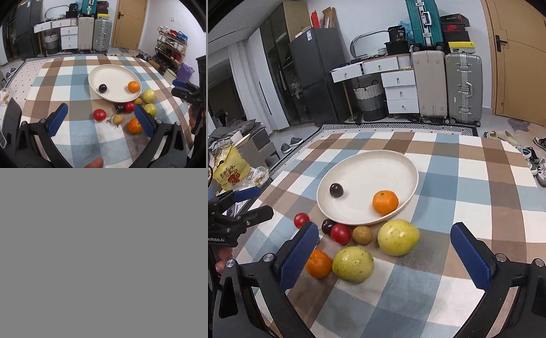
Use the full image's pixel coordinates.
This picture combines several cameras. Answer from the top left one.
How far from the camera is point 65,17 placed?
1212mm

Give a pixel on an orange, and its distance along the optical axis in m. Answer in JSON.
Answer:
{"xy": [133, 86], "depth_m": 0.258}

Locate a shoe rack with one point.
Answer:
[171,42]

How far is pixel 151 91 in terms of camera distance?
0.23 meters

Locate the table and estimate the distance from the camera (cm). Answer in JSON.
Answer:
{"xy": [57, 80], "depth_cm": 29.0}

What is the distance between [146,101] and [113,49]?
2190 mm

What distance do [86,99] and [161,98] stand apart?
317 millimetres

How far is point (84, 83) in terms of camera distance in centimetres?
29.3

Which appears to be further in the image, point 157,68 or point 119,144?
point 157,68

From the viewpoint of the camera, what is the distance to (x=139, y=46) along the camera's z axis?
2627mm

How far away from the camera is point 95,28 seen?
1.41m

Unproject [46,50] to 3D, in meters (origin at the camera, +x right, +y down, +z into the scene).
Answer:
(-1.407, -0.782, 1.589)

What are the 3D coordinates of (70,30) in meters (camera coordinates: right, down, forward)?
(-0.638, -1.061, 1.335)

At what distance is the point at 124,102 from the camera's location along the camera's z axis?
8.40 inches

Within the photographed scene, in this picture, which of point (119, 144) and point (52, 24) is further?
point (52, 24)

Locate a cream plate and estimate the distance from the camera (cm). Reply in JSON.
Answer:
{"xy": [115, 72], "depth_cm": 35.8}

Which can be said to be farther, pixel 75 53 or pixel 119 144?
pixel 75 53

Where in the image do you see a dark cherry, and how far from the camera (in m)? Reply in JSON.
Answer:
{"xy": [119, 108], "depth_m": 0.205}

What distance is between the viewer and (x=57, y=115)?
0.07 m

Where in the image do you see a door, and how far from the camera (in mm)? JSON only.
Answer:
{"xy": [128, 23], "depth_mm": 1958}

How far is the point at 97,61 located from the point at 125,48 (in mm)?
2423

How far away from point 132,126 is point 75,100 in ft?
0.59

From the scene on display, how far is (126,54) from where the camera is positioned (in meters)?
2.02
